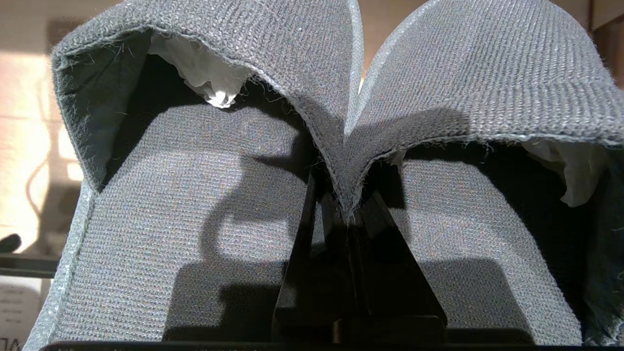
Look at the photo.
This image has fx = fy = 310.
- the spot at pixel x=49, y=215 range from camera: 56.9 cm
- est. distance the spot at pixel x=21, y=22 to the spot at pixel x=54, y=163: 26.5 cm
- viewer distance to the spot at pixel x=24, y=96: 56.9 cm
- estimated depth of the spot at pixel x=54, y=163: 56.9 cm
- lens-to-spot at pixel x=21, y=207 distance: 56.9 cm
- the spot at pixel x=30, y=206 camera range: 56.9 cm
